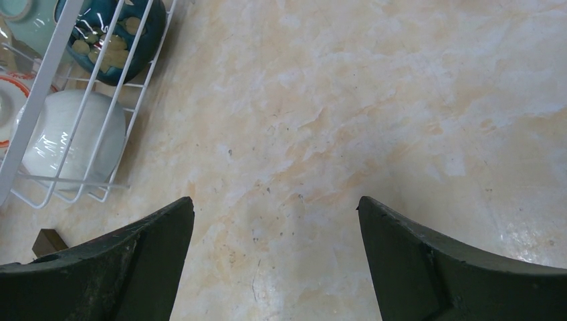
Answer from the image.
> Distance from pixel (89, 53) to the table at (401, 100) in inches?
12.0 inches
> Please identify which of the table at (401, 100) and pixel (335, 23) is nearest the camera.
the table at (401, 100)
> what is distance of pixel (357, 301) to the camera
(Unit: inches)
7.3 inches
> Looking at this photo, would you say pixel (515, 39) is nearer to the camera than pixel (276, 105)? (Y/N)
Y
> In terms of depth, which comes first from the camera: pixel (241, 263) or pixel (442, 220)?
pixel (442, 220)
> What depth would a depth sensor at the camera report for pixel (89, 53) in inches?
11.6 inches
